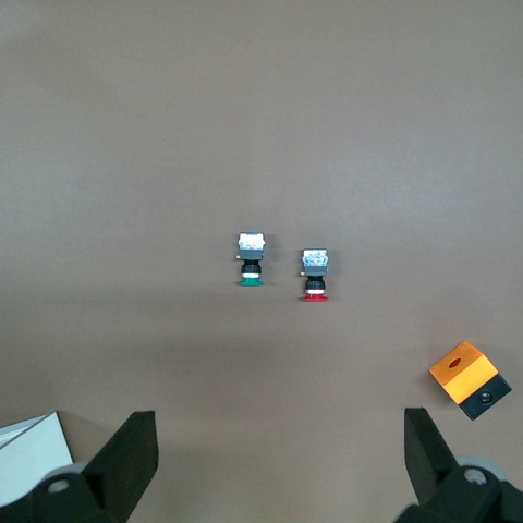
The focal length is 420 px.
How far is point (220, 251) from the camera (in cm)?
63.9
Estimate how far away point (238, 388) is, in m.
0.66
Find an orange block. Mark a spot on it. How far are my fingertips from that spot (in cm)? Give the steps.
Where the fingertips would meet: at (280, 416), depth ≈ 16.4 cm
Orange block: at (464, 369), depth ≈ 57.0 cm
Forward = object depth - fingertip depth = 57.0 - 16.4 = 40.6 cm
Right of the fingertips ≈ 22.2 cm
Down from the fingertips ≈ 8.5 cm
Total distance = sqrt(forward^2 + right^2 + down^2) = sqrt(40.6^2 + 22.2^2 + 8.5^2) = 47.0 cm
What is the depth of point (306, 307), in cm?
64.4
